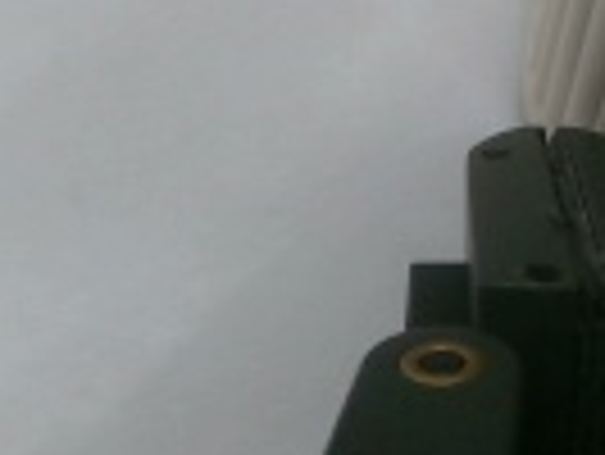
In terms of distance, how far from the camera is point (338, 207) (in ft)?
0.40

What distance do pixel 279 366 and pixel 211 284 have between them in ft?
0.04

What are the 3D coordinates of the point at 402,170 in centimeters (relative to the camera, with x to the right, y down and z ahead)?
(1.3, -0.7, 12.3)

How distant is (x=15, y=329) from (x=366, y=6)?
0.06 metres

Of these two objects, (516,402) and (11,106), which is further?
(11,106)

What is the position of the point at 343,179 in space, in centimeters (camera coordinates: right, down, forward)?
(0.5, -0.6, 12.3)

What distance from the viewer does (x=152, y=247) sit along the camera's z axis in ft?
0.40

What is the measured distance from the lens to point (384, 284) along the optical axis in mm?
117

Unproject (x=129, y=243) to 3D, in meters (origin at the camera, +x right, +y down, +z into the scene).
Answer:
(-0.020, 0.002, 0.122)

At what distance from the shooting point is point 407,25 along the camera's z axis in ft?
0.43

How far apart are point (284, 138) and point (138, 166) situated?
0.059ft

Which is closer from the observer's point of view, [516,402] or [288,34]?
[516,402]

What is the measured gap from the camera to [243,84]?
0.427 ft

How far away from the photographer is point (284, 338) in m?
0.12

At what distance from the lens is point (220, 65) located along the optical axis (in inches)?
5.19

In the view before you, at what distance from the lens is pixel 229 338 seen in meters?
0.12

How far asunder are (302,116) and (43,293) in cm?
3.7

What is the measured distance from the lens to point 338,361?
11.3cm

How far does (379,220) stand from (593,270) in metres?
0.05

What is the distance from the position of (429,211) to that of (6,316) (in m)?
0.05
